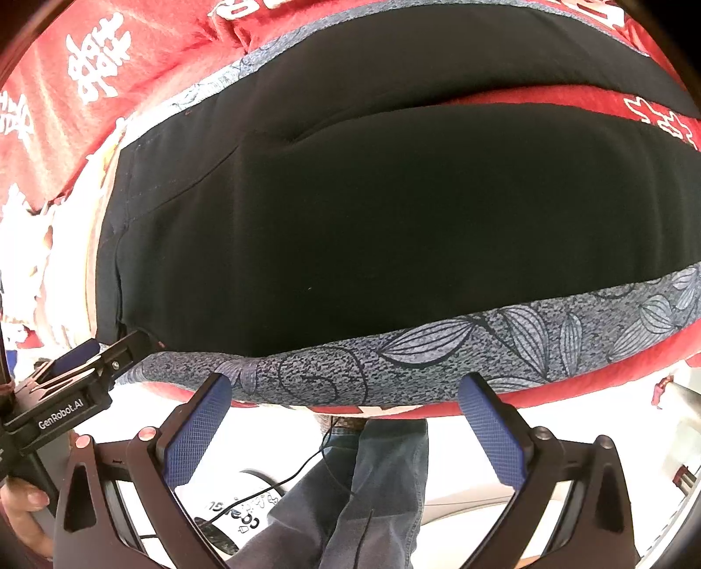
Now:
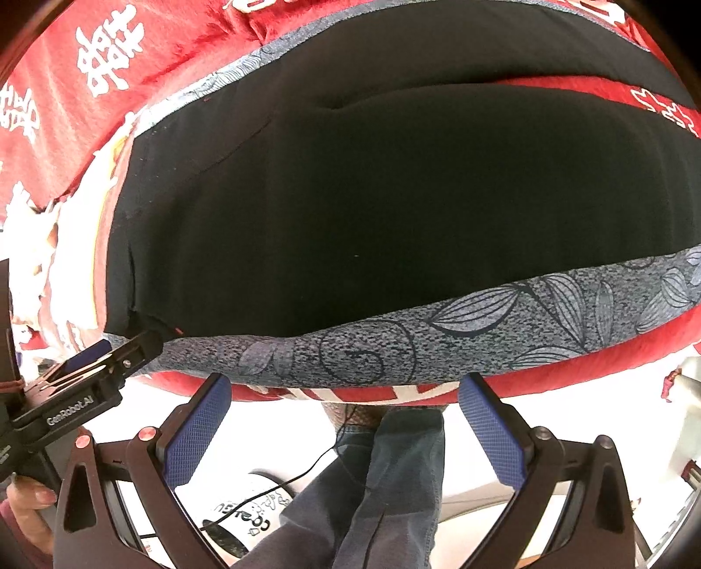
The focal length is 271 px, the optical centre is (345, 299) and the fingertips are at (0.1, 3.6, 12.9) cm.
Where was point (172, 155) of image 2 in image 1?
[155, 172]
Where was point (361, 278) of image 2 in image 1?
[316, 308]
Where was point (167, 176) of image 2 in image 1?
[149, 194]
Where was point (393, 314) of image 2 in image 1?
[348, 342]
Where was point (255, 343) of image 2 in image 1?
[225, 362]
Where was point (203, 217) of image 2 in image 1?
[180, 239]
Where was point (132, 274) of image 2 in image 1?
[119, 288]
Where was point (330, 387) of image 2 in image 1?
[293, 404]
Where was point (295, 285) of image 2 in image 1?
[260, 310]
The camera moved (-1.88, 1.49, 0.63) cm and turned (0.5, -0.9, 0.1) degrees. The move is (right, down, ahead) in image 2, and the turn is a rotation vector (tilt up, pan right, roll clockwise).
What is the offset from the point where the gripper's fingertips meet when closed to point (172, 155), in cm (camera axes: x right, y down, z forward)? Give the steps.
In image 1: (155, 172)
Lens distortion: too large to triangulate
Depth by eye ≈ 19.2 cm
Right of the camera ≈ -16.5 cm
Down from the camera ≈ -13.8 cm
From the fingertips = (right, down, depth) - fingertips = (-16.5, -13.8, 19.2) - (0.1, 3.6, 12.9) = (-16.6, -17.4, 6.3) cm
Between the fingers? no
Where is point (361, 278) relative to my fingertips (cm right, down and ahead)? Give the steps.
In image 1: (316, 308)
Lens distortion: small
Without the rotation = (316, 308) rotated by (-0.5, 0.9, -0.1) degrees = (320, 310)
Parallax in x = 320 - 361 = -41 px
Pixels from centre = 320 - 345 = -25 px
Depth = (focal length × move right - pixels from centre × move ahead) / parallax = (271 × (-1.88) - (-25) × 0.63) / (-41) = (-509.48 - (-15.75)) / (-41) = -493.73 / (-41) = 12.0 cm
Right of the camera = (x - centre x) × depth / focal length = (361 - 345) × 12.0 / 271 = 0.7 cm
Down from the camera = (y - centre y) × depth / focal length = (278 - 299) × 12.0 / 271 = -0.9 cm
From the fingertips = (right, down, depth) - fingertips = (0.7, -0.9, 12.0) - (0.1, 3.6, 12.9) = (0.6, -4.5, -0.9) cm
Between the fingers? no
